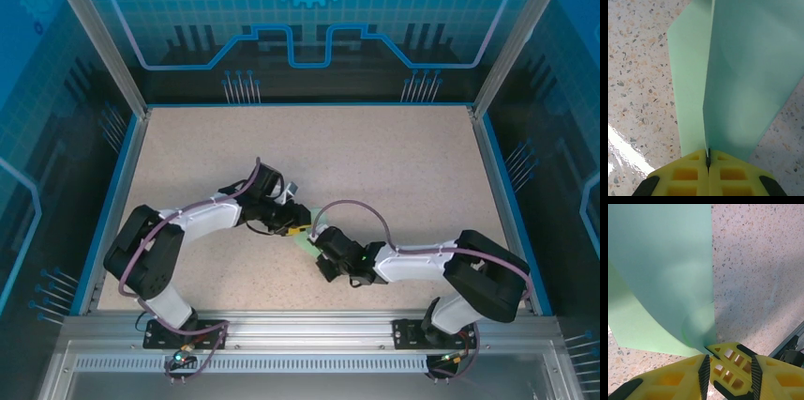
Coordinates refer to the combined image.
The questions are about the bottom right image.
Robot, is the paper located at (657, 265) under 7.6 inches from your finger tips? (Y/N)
Y.

